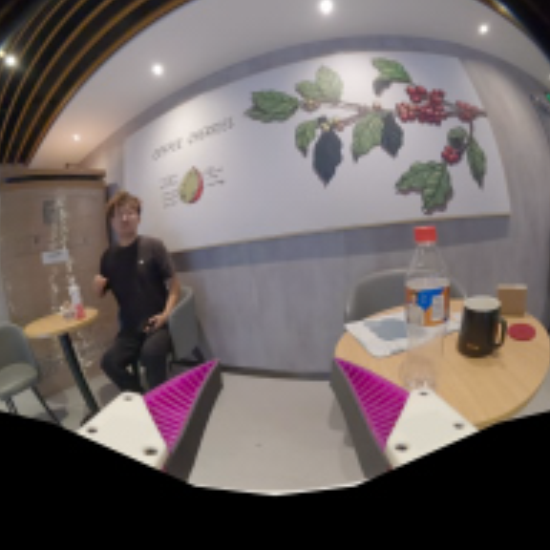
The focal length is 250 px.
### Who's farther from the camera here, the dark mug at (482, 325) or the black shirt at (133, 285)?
The black shirt

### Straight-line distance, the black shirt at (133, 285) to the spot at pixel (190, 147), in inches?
41.8 inches

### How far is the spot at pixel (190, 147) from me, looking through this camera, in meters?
1.590 meters

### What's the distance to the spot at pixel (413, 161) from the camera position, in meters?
1.175 meters

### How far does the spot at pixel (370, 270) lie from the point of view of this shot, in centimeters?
142.9 centimeters

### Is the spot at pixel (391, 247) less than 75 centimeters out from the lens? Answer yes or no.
No

